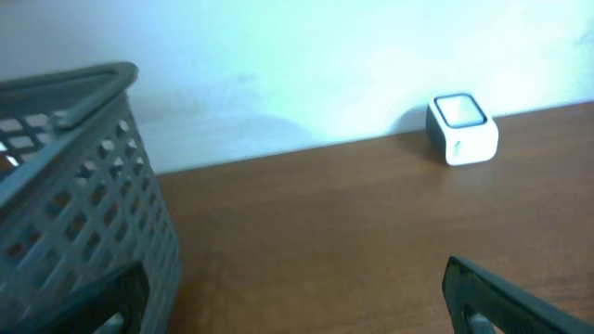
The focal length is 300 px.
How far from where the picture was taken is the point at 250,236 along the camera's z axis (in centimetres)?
47.9

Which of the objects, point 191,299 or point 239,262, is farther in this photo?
point 239,262

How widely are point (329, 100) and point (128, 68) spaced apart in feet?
1.274

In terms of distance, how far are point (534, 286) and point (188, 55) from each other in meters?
0.617

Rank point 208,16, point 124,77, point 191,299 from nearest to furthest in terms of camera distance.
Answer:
point 124,77
point 191,299
point 208,16

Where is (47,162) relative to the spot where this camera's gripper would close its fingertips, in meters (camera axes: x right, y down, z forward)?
(-0.150, -0.037, 0.085)

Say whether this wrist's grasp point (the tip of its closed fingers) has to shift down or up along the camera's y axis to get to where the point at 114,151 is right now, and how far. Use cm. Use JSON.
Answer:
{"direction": "up", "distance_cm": 4.9}

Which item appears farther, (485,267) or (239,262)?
(239,262)

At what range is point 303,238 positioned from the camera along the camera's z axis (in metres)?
0.456

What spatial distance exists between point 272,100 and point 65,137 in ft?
1.418

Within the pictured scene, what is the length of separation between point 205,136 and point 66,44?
0.286m

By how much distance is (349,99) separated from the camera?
2.010 ft

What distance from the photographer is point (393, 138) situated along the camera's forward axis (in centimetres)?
64.2

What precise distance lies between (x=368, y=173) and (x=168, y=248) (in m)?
0.357

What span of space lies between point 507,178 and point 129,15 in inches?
27.10

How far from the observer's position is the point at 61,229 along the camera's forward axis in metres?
0.203

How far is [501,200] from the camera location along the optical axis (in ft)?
1.493

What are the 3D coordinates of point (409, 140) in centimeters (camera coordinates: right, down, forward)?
(23.5, -5.7, 62.9)

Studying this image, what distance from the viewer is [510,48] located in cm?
57.3

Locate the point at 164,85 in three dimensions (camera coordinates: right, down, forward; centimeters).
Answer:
(-25.5, -15.7, 57.6)

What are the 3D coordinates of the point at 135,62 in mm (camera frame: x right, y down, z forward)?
(-297, -193, 550)

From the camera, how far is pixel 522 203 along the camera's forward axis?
17.53 inches

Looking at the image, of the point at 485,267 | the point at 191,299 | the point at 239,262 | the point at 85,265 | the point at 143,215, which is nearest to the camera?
the point at 85,265

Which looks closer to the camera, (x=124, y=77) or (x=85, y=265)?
(x=85, y=265)

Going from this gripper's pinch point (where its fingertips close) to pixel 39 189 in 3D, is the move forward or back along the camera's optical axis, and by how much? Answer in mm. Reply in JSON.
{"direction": "forward", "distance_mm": 91}

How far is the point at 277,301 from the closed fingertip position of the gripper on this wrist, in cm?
31.6

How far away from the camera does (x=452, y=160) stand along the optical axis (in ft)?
1.744
